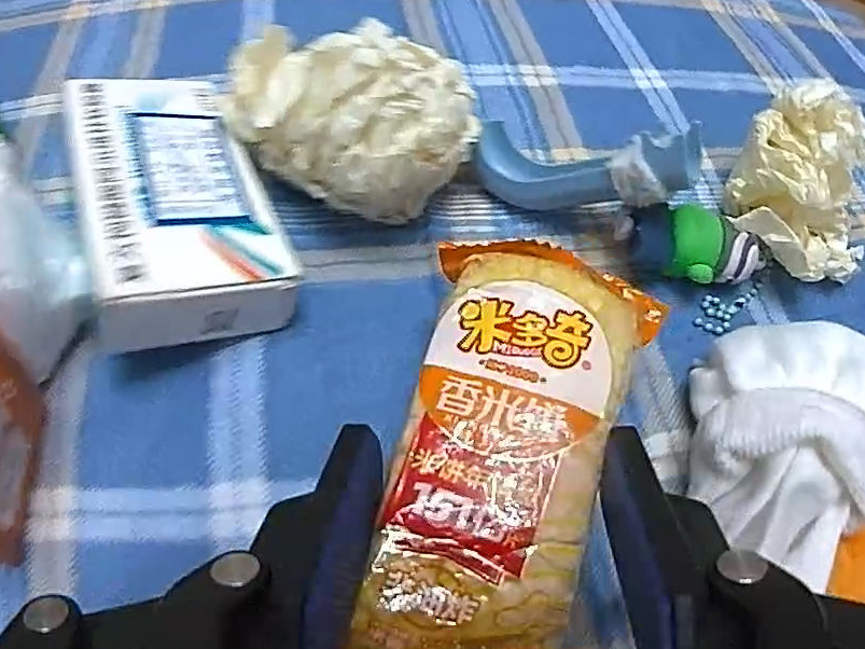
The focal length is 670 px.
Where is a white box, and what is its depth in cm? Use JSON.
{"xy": [184, 244], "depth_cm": 13.9}
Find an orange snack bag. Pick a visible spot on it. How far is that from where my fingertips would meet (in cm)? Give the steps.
Where the fingertips would meet: pixel (496, 446), depth ≈ 13.1 cm
Orange snack bag: pixel (526, 370), depth ≈ 11.7 cm
Ahead = object depth − fingertip depth = 11.7 − 13.1 = -1.4 cm
Right of the fingertips ≈ 0.5 cm
Down from the fingertips ≈ -1.8 cm
Straight-line distance = √(ahead² + right² + down²) = √((-1.4)² + 0.5² + (-1.8)²) = 2.3 cm
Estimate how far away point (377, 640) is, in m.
0.093
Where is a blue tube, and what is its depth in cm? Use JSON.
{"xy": [532, 185], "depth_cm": 18.7}
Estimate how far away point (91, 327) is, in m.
0.150
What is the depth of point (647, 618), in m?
0.077
